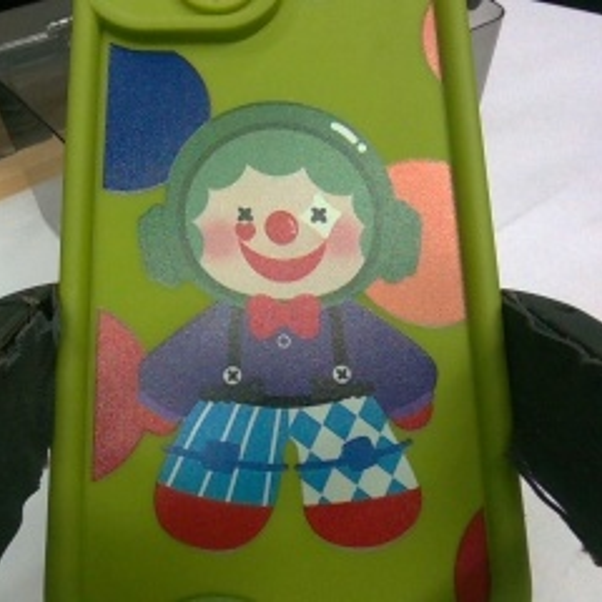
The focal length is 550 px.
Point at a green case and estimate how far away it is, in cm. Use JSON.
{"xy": [282, 462], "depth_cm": 8.4}
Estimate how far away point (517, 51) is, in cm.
46.6
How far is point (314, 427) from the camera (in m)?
0.085
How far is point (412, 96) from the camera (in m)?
0.094
